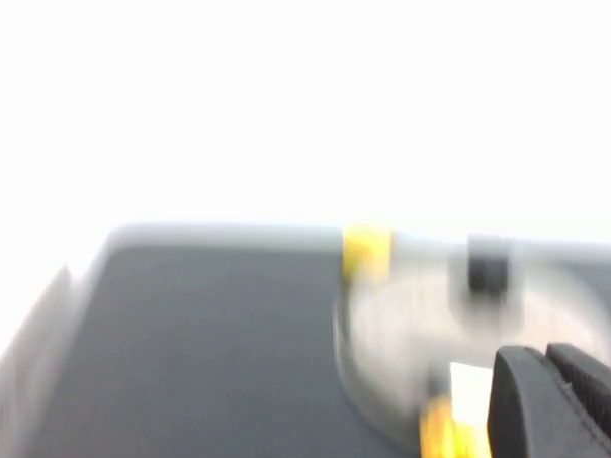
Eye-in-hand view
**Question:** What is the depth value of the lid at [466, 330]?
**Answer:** 51.9 centimetres

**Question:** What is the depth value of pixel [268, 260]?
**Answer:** 61.4 centimetres

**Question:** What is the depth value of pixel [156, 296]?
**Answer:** 52.2 centimetres

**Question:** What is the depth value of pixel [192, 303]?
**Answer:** 52.0 centimetres

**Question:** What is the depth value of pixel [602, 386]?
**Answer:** 9.3 centimetres

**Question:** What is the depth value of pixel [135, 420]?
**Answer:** 38.4 centimetres

